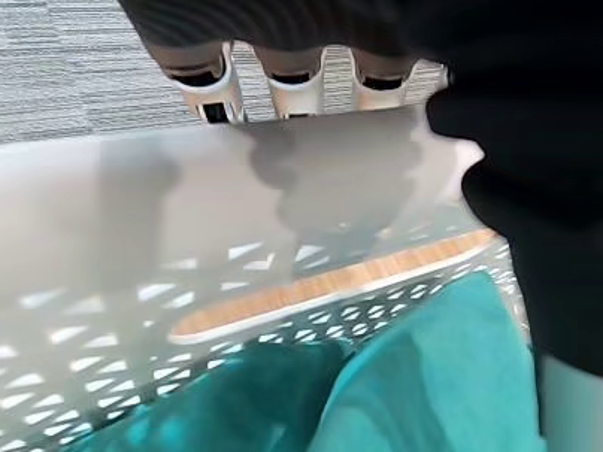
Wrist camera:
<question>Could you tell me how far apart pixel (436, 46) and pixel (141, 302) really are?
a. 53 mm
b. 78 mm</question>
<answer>b</answer>
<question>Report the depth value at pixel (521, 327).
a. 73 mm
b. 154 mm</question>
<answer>b</answer>
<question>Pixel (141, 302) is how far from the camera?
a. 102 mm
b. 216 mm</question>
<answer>a</answer>
